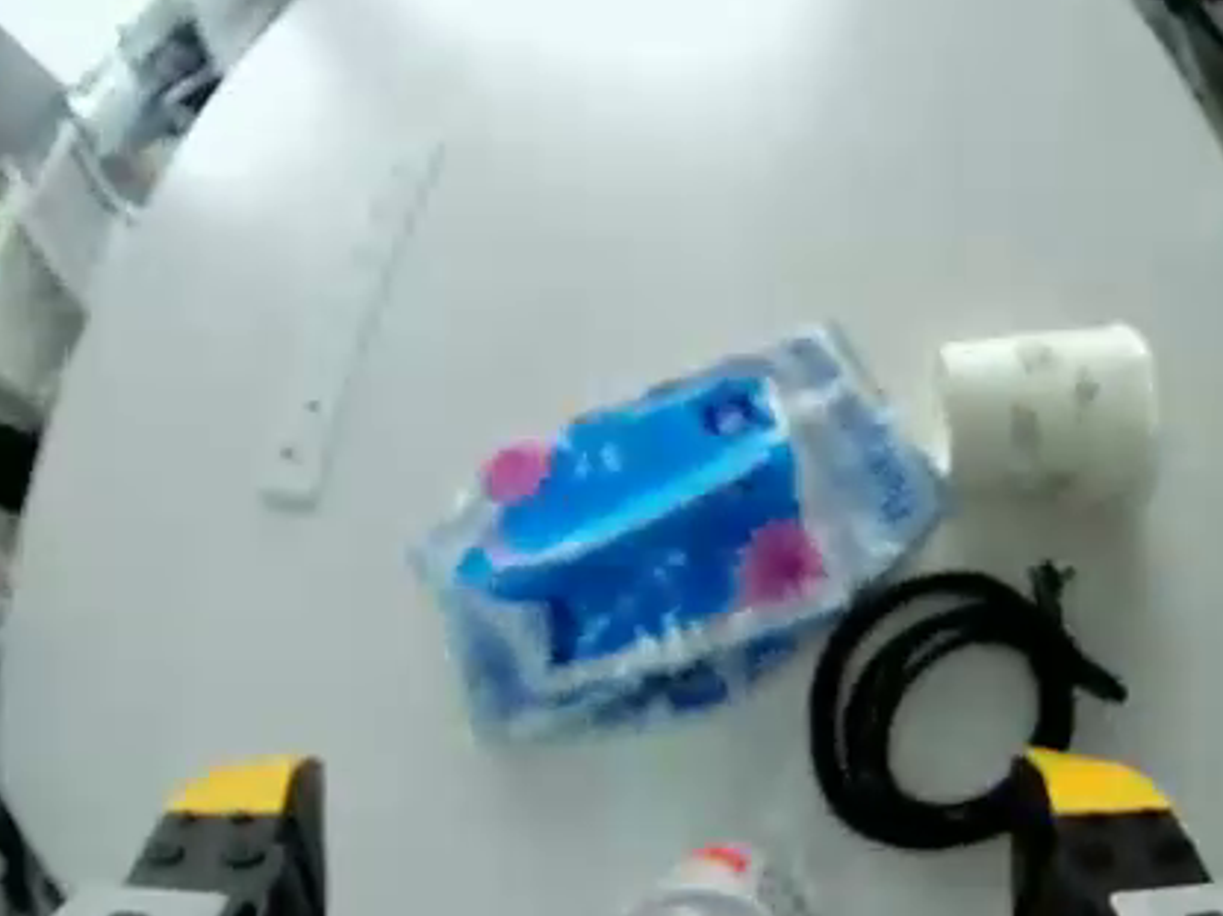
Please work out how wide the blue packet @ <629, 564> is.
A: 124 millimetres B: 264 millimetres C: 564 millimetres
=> A
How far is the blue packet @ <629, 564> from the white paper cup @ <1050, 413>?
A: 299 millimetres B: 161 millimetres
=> B
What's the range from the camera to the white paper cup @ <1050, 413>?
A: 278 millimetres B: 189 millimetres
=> B
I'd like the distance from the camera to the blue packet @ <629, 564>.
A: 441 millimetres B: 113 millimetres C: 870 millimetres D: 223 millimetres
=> D
